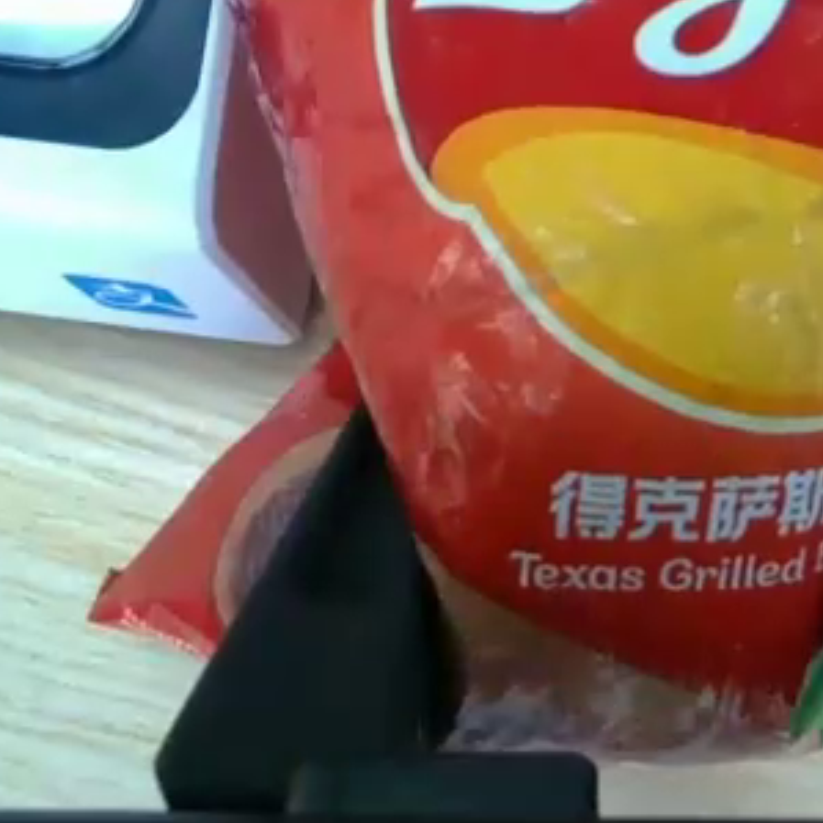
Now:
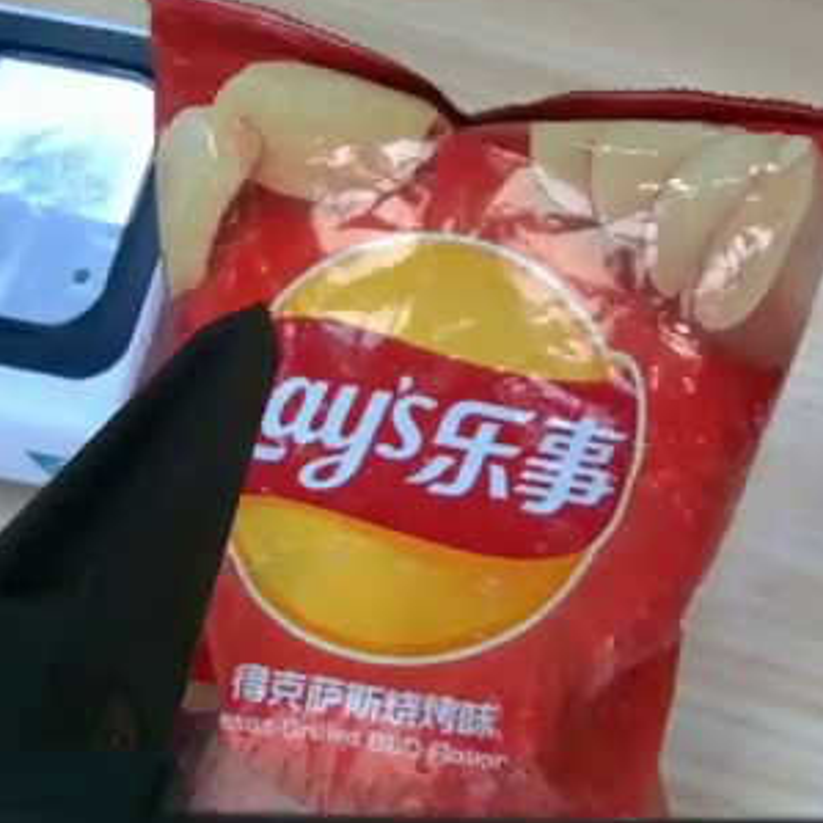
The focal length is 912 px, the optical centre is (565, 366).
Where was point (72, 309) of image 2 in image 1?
[101, 25]
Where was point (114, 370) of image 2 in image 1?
[179, 129]
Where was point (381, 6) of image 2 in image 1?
out of view
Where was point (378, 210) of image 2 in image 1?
out of view
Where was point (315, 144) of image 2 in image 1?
out of view
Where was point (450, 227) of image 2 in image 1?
out of view
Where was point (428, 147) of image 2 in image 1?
out of view
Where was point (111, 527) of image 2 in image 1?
on the gripper
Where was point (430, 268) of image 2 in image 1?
out of view
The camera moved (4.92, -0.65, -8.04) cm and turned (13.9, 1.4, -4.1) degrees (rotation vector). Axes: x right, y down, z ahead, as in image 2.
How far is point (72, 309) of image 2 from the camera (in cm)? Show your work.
Match in image 1: (101, 25)
Lens distortion: small
Corrected for the turn = (101, 25) rotated by (-13.9, -1.4, 4.1) degrees = (119, 227)
Disparity in y = 227 - 309 = -82 px
Pixels from centre = 227 - 366 = -139 px
Depth = (focal length · move down - pixels from centre · move ahead) / disparity = (912 · (-0.65) - (-139) · (-8.04)) / (-82) = (-592.8 - 1117.56) / (-82) = -1710.36 / (-82) = 20.9 cm
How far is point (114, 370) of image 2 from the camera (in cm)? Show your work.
Match in image 1: (179, 129)
Lens distortion: small
Corrected for the turn = (179, 129) rotated by (-13.9, -1.4, 4.1) degrees = (177, 327)
Disparity in x = 177 - 114 = 63 px
Pixels from centre = 177 - 565 = -388 px
Depth = (focal length · move right - pixels from centre · move ahead) / disparity = (912 · 4.92 - (-388) · (-8.04)) / 63 = (4487.04 - 3119.52) / 63 = 1367.52 / 63 = 21.7 cm
